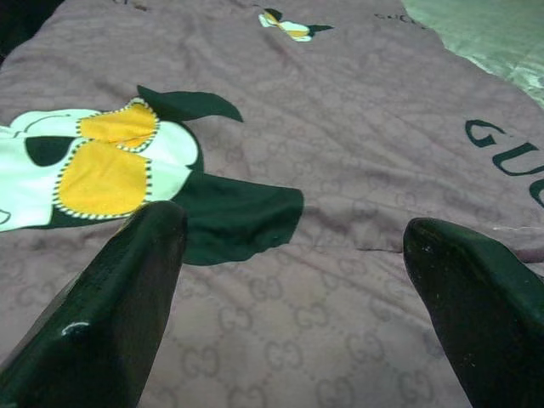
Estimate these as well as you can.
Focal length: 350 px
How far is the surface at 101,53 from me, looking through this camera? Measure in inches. 16 inches
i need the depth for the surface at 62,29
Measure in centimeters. 45 centimeters
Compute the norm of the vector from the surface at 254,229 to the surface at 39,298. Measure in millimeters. 117 millimeters
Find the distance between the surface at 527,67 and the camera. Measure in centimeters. 61 centimeters
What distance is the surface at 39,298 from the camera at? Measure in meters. 0.17 meters
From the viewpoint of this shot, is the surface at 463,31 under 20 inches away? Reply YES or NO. NO
